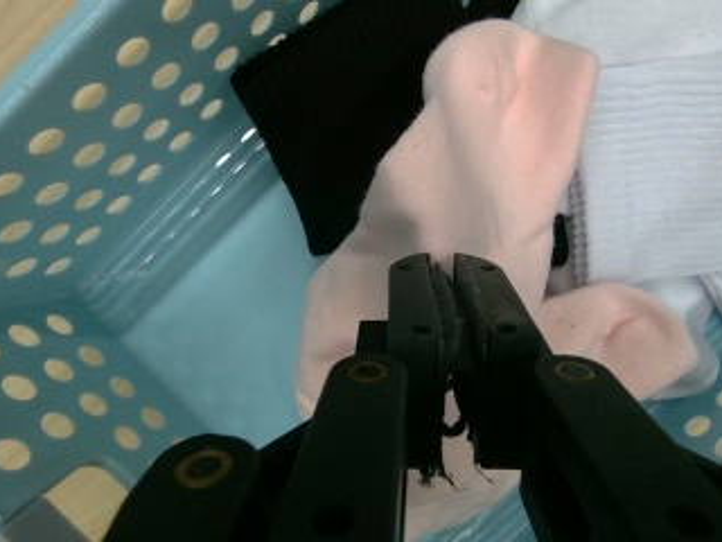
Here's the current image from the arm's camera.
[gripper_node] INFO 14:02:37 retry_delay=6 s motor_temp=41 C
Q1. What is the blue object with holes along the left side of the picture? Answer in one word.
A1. Basket

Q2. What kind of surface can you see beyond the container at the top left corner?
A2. It looks like a light, wood-coloured surface.

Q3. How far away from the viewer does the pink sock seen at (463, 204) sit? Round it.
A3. 5 inches

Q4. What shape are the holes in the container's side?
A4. The holes are round to oval.

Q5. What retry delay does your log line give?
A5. 6 s

